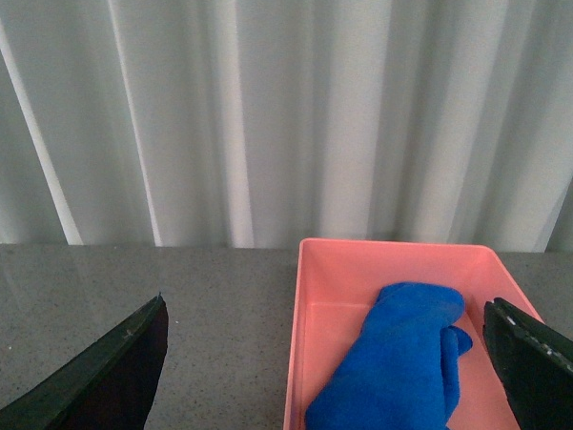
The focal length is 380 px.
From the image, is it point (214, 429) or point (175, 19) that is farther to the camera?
point (175, 19)

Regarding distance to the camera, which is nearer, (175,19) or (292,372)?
(292,372)

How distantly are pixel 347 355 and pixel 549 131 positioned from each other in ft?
1.45

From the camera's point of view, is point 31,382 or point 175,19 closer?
point 31,382

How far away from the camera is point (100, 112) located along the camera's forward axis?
60.8 cm

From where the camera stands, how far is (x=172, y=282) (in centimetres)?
59.6

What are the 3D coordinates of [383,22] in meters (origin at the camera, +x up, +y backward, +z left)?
(0.248, -0.490, -0.125)

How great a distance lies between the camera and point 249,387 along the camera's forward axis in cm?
42.3

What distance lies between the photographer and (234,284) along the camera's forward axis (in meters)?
0.59

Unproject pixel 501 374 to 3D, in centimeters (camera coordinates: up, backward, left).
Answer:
(-3.9, -9.1, -5.3)

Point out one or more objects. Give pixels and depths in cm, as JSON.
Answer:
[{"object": "towel", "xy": [402, 371], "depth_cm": 37.6}, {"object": "bin", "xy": [312, 266], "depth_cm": 51.8}]

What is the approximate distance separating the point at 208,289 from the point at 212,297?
0.075 feet

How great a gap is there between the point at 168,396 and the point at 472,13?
0.58 m

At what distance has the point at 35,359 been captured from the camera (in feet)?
1.52

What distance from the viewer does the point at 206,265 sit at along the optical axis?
63.9cm

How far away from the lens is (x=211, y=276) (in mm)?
608

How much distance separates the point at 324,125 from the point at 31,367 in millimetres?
505

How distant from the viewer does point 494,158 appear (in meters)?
0.61
